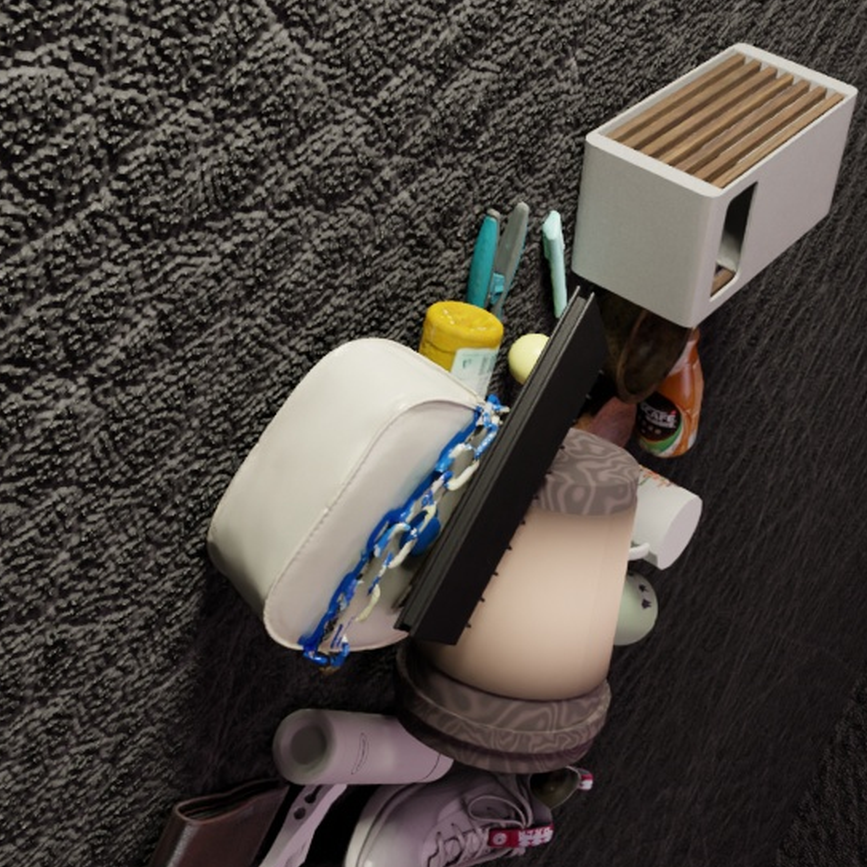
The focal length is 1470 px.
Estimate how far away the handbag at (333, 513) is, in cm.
92.3
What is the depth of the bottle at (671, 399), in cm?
133.2
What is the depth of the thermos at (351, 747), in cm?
114.3
